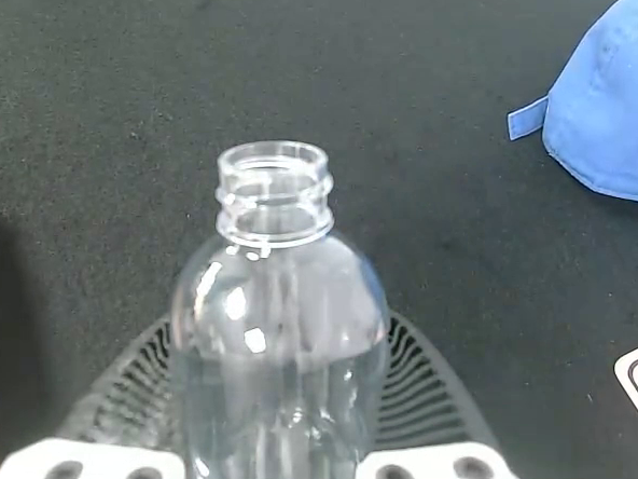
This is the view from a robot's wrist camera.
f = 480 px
The point at column 548, row 448 is at a depth of 234 mm.
The camera's distance to the point at column 51, row 45 comes out to 320 mm.
The distance from the camera to the point at column 183, row 227 is 270 mm.
The camera sees the point at column 422, row 122 at a depth of 300 mm.
The scene depth at the point at column 83, row 188 is 278 mm.
